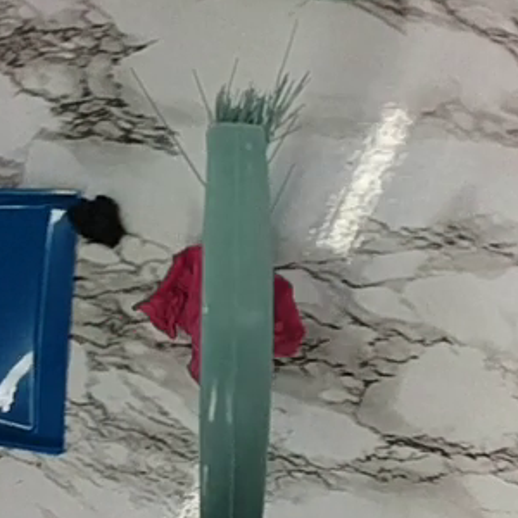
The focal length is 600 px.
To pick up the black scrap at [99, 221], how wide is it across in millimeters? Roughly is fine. roughly 22 mm
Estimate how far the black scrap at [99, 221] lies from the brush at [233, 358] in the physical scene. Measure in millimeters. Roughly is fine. roughly 209 mm
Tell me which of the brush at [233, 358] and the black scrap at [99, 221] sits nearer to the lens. the brush
